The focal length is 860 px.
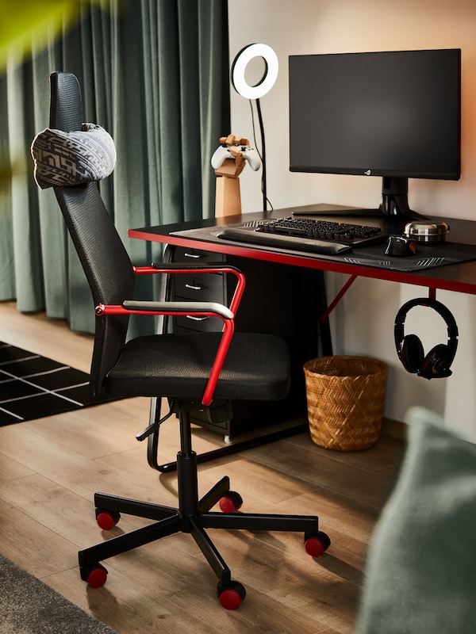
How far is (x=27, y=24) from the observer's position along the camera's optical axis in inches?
11.6

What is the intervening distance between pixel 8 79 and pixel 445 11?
8.83ft

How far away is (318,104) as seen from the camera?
2662mm

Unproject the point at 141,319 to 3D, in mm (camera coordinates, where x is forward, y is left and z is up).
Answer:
(3918, 441, -13)

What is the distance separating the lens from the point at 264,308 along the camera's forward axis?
2.83m

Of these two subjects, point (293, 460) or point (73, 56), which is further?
point (73, 56)

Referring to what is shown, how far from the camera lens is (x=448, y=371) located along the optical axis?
2305 millimetres

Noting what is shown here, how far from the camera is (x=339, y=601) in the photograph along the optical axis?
75.5 inches

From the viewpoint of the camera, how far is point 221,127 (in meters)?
3.37

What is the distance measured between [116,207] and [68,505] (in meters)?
1.83

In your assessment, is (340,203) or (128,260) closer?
(128,260)

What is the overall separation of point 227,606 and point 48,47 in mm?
3267

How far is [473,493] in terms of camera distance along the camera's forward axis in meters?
0.34

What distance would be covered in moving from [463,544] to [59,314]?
4.31 m

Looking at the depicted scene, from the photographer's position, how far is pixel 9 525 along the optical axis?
7.50 feet

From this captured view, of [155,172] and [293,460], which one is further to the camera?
[155,172]

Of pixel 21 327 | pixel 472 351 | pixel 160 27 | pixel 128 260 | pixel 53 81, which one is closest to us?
pixel 53 81

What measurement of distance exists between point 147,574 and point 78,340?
2291 mm

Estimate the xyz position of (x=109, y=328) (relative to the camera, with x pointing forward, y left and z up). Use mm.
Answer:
(1884, 282, -25)

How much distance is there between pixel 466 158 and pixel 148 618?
1.60m

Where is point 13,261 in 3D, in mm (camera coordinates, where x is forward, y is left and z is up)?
(4961, 1299, 320)

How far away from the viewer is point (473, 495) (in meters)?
0.34

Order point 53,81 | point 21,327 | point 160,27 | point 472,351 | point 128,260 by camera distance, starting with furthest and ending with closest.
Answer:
point 21,327 → point 160,27 → point 472,351 → point 128,260 → point 53,81
